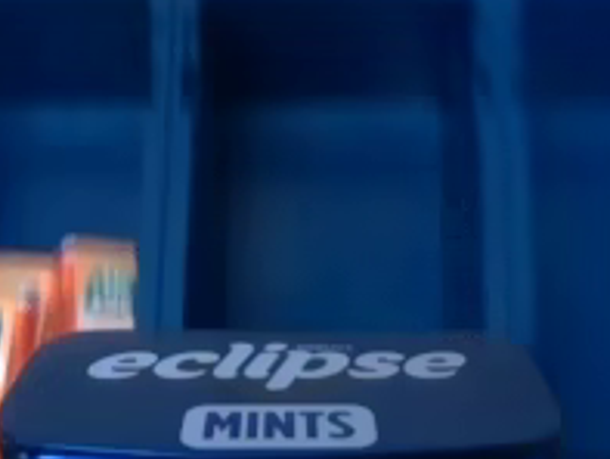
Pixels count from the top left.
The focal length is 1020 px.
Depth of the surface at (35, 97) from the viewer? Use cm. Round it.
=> I'd say 38 cm.
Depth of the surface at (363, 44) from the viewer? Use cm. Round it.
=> I'd estimate 34 cm.
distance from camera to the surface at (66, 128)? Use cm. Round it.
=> Somewhere near 38 cm.
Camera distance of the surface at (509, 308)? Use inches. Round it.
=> It's about 11 in away.
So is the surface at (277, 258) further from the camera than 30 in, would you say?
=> no
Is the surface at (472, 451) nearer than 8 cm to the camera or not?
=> yes
